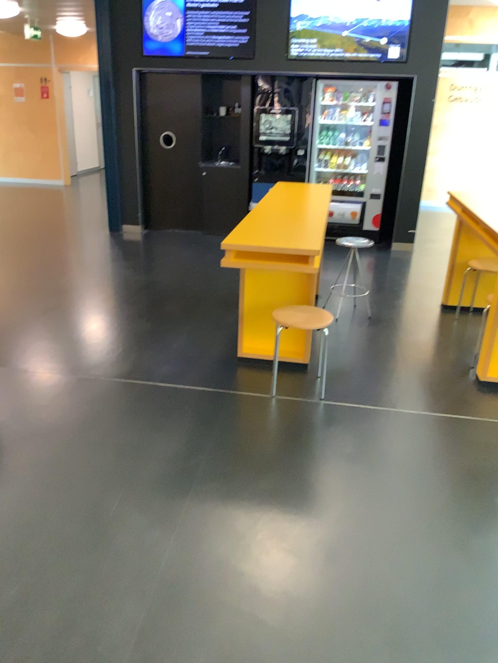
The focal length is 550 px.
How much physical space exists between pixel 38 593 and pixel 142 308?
8.98 ft

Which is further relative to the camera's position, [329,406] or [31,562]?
[329,406]

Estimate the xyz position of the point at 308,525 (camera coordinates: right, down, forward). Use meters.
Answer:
(0.24, 0.80, 2.20)

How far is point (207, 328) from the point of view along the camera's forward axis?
4066 mm

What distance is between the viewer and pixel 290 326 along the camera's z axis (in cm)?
329

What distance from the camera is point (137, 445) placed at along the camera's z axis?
2670mm

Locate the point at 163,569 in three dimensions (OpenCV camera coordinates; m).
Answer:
(-0.30, 0.87, 1.97)

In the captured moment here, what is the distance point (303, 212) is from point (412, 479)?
179 cm

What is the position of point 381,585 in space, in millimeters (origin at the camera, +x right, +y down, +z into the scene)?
(467, 915, 1937)

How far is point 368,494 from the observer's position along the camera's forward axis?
239 cm

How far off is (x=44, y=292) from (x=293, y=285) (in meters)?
2.36

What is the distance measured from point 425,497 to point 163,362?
5.95 ft

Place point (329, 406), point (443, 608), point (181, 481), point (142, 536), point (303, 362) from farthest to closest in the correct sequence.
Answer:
point (303, 362) → point (329, 406) → point (181, 481) → point (142, 536) → point (443, 608)

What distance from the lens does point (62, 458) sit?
8.36ft

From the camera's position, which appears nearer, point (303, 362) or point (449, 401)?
point (449, 401)

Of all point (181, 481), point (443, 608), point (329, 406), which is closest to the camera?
point (443, 608)

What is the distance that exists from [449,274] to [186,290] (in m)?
2.19

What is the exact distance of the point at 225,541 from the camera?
2.11 meters

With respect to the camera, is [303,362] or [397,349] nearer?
[303,362]

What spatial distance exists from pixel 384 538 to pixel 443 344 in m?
2.08

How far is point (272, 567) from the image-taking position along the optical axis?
6.56 feet

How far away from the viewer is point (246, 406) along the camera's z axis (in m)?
3.06

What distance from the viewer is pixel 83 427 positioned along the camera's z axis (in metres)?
2.80
